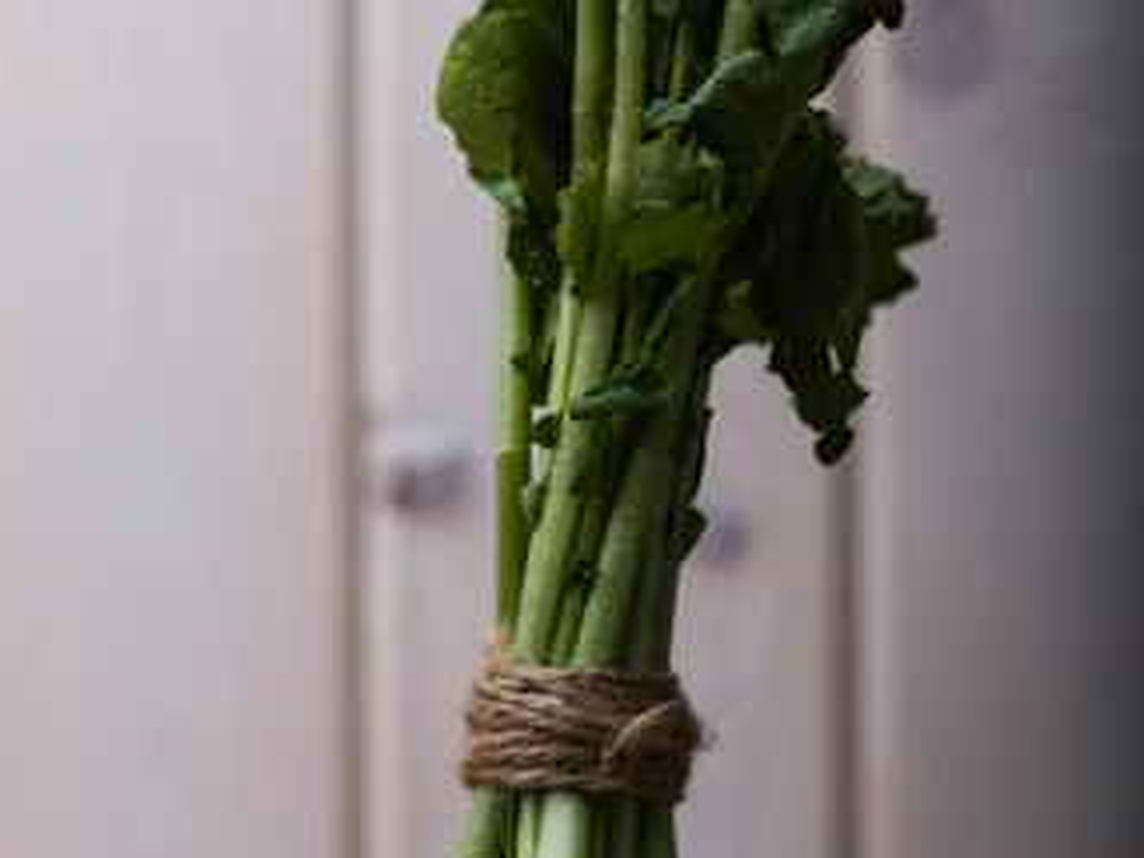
**camera to the jute twine wrap distance pls
Use mm.**
719 millimeters

**Estimate the actual length of the jute twine wrap. Use mm.**
42 millimeters

**How far away from the viewer does the green stem at column 599, row 285 sit, in mm?**
725 millimeters

**Range to the bundle of stems, in mm?**
713 millimeters

